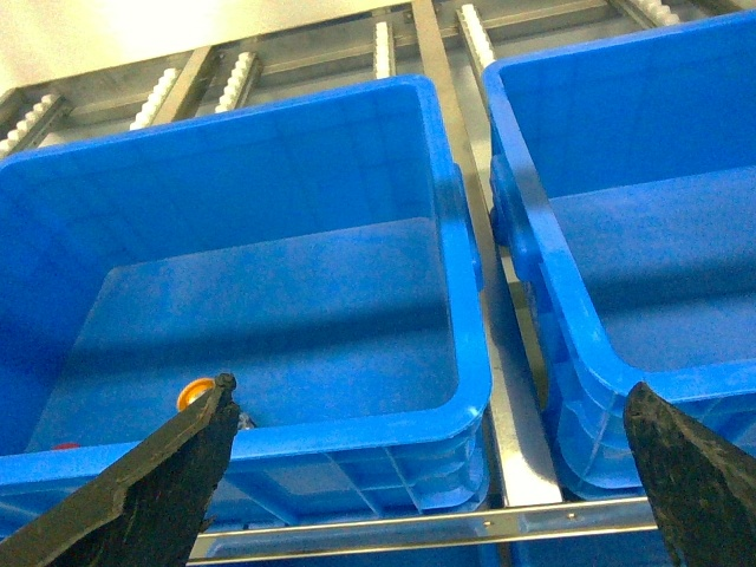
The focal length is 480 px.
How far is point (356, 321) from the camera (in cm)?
46.0
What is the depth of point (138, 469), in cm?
7.2
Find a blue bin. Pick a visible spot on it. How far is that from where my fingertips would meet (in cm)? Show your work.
Where the fingertips would meet: at (427, 404), depth ≈ 10.1 cm
Blue bin: at (356, 443), depth ≈ 20.9 cm
Ahead = object depth - fingertip depth = 20.9 - 10.1 = 10.8 cm
Right of the fingertips ≈ -2.2 cm
Down from the fingertips ≈ 4.2 cm
Distance = √(ahead² + right² + down²) = √(10.8² + (-2.2)² + 4.2²) = 11.8 cm
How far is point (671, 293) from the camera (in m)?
0.42
